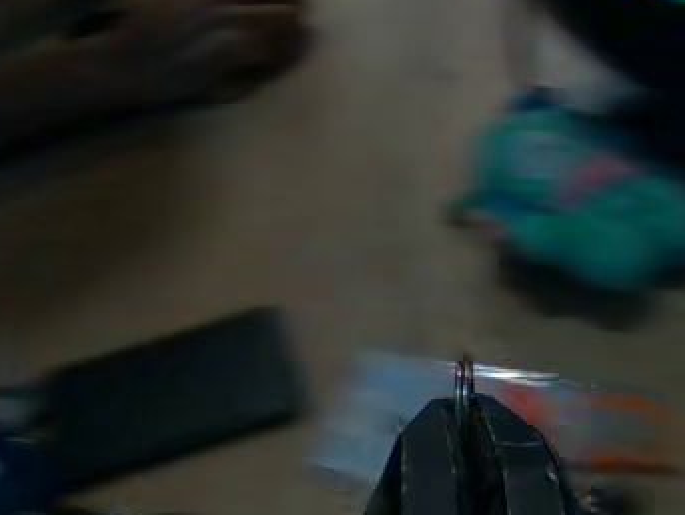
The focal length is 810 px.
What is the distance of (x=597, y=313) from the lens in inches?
11.51

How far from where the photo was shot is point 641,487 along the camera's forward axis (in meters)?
0.24

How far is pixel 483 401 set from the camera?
99 millimetres

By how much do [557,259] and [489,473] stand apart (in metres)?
0.23

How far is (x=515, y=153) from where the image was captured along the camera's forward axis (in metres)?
0.32

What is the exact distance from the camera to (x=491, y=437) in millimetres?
86

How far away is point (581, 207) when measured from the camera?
11.68 inches

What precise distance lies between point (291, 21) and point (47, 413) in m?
0.29

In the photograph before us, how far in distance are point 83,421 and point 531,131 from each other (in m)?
0.21

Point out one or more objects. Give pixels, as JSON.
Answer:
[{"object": "small clear packet", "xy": [559, 419]}, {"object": "dark phone", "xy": [171, 391]}]

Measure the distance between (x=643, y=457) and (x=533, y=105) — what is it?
0.16 metres

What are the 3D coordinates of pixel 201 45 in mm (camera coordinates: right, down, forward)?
(-80, -121, 480)

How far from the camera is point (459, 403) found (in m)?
0.10

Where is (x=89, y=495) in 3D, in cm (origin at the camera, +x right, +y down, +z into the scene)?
(-8.9, 8.4, 28.2)

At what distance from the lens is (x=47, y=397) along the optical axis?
32.1 cm
